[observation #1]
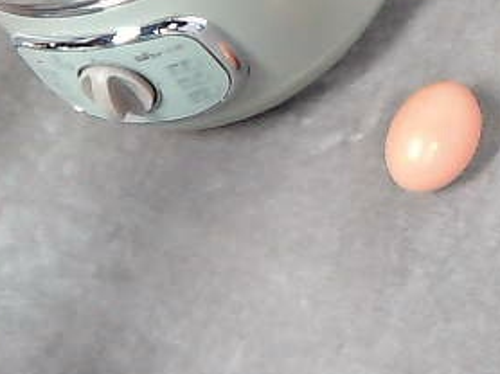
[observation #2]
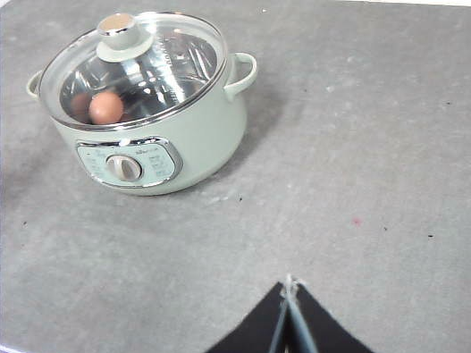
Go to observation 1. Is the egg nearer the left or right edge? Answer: right
